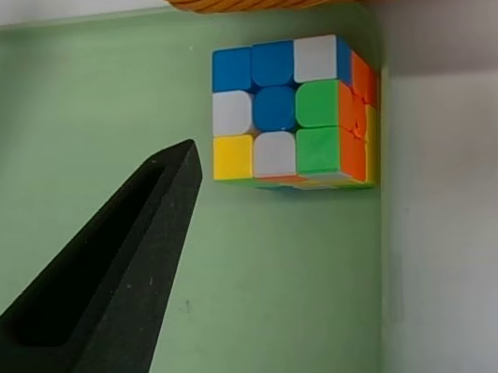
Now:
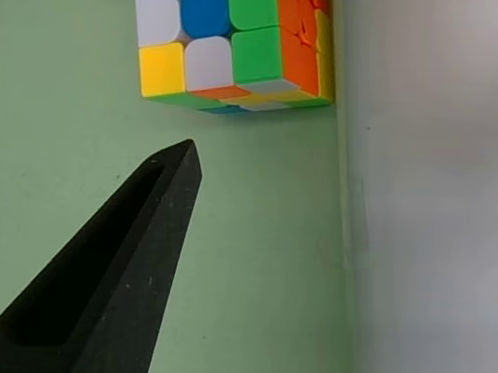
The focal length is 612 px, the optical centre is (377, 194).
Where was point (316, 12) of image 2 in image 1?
[366, 107]
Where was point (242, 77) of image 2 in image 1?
[304, 168]
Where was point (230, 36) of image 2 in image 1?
[295, 132]
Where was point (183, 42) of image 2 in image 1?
[253, 134]
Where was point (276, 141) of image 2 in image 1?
[324, 217]
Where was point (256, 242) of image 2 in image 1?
[300, 307]
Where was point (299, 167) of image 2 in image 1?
[343, 242]
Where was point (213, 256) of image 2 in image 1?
[261, 318]
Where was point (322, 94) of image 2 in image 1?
[368, 179]
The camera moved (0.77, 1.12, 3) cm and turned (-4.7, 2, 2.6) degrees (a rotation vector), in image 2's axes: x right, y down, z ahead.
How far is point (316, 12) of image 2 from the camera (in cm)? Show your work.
Same point in image 1: (366, 107)
Lens distortion: small
Corrected for the turn = (366, 107) rotated by (4.7, -2, -2.6) degrees = (339, 56)
Parallax in y = 56 - 12 = 44 px
Pixels from centre = 56 - 194 = -138 px
Depth = (focal length * move down - pixels from centre * move ahead) / parallax = (612 * 1.12 - (-138) * 3) / 44 = (685.44 - (-414)) / 44 = 1099.44 / 44 = 25.0 cm
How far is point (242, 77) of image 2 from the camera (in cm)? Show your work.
Same point in image 1: (304, 168)
Lens distortion: small
Corrected for the turn = (304, 168) rotated by (4.7, -2, -2.6) degrees = (279, 121)
Parallax in y = 121 - 77 = 44 px
Pixels from centre = 121 - 194 = -73 px
Depth = (focal length * move down - pixels from centre * move ahead) / parallax = (612 * 1.12 - (-73) * 3) / 44 = (685.44 - (-219)) / 44 = 904.44 / 44 = 20.6 cm
